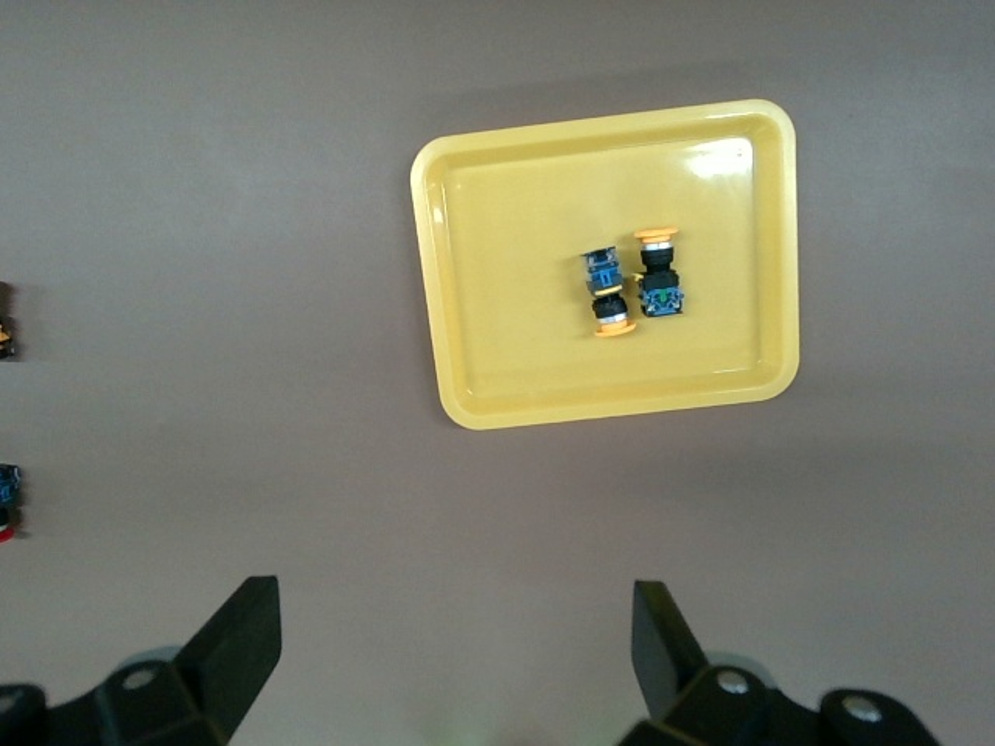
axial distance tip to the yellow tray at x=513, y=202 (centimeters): 41.3
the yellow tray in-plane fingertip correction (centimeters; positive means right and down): [+2.6, -17.2]
